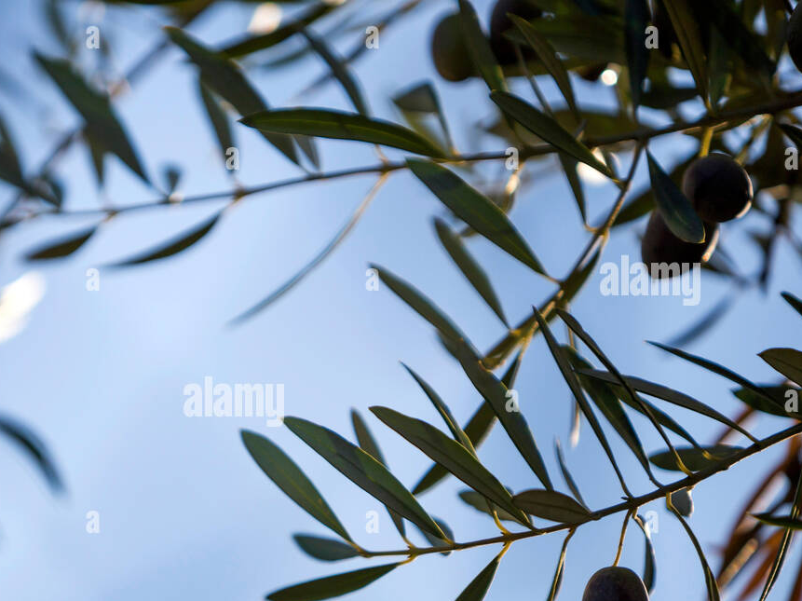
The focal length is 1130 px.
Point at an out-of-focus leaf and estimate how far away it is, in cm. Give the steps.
Pixel: (339, 128)
Edges: (247, 116), (439, 149)
Apparent span = sqrt((439 - 247)^2 + (149 - 116)^2) = 195 px
True span: about 4.0 cm
Depth = focal length * true span / apparent span = 1130 * 4.0 / 195 = 23.2 cm
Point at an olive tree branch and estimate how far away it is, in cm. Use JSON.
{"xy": [621, 504], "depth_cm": 22.3}
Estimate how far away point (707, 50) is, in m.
0.22
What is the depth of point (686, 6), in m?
0.22
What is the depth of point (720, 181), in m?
0.22
